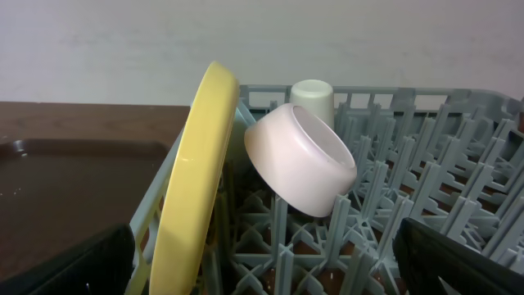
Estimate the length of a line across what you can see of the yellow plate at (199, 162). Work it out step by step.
Actual size ≈ 2.3 cm
Edges: (171, 175), (217, 186)
Size in pixels = √((217 - 171)² + (186 - 175)²) = 47 px
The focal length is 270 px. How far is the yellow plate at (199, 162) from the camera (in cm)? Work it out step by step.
Distance = focal length × actual size / size in pixels = 270 × 2.3 / 47 = 13.2 cm
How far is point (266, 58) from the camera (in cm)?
55.7
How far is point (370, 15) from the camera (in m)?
0.51
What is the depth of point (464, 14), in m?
0.51
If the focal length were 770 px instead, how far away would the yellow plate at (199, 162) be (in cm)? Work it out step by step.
Distance = focal length × actual size / size in pixels = 770 × 2.3 / 47 = 37.7 cm
